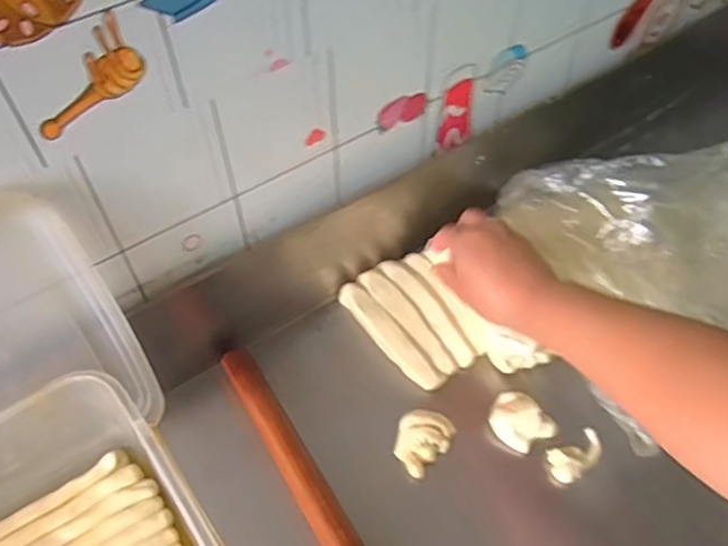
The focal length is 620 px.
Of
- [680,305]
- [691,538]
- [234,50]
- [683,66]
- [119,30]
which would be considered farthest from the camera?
[683,66]

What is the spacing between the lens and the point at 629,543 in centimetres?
48.2

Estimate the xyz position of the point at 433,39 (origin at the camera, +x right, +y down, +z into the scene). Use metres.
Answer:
(0.058, -0.196, 0.527)

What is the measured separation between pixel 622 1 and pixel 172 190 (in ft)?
1.657

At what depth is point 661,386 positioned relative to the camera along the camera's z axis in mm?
344

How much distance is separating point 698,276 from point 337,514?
35.1cm

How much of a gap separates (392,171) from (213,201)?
0.617ft

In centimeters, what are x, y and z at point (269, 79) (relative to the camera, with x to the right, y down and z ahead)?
(-7.1, -14.4, 45.8)

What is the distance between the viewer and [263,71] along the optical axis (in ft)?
1.476

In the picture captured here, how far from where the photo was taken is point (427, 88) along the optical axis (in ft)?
1.857

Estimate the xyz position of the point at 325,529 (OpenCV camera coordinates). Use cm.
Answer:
(-2.9, 19.2, 46.3)

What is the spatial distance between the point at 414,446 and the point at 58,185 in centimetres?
33.4

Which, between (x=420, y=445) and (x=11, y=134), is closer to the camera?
(x=11, y=134)

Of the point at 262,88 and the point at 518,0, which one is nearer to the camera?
the point at 262,88

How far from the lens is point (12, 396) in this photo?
47.2cm

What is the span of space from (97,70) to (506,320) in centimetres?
32.8

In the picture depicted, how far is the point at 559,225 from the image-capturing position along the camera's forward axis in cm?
58.8

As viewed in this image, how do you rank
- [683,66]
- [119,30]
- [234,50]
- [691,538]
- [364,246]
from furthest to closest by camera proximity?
[683,66] → [364,246] → [691,538] → [234,50] → [119,30]

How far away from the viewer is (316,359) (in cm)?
57.8

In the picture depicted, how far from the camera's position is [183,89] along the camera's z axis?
413 millimetres

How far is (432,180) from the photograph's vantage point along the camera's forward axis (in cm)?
66.3

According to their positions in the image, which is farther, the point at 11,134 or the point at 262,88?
the point at 262,88

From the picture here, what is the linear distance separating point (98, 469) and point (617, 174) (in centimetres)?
51.0
